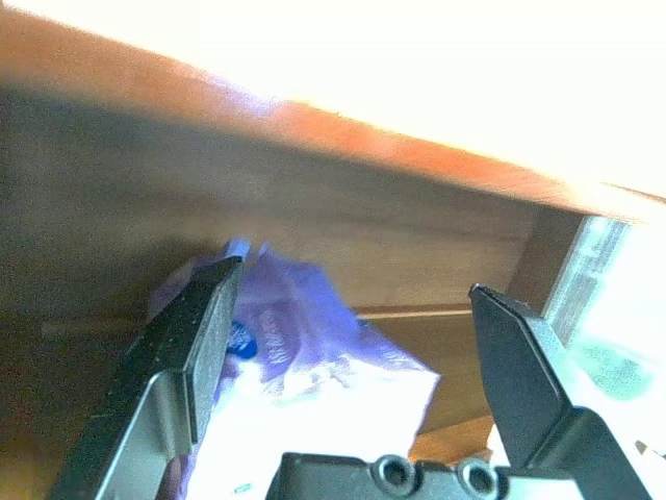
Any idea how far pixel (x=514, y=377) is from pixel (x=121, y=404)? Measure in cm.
about 7.6 cm
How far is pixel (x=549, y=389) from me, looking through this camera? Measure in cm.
about 7.4 cm
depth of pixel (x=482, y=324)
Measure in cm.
about 10.8 cm
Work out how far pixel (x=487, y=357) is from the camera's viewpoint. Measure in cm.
about 10.3 cm
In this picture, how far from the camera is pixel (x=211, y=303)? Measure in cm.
about 8.4 cm
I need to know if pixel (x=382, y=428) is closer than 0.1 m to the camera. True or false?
false
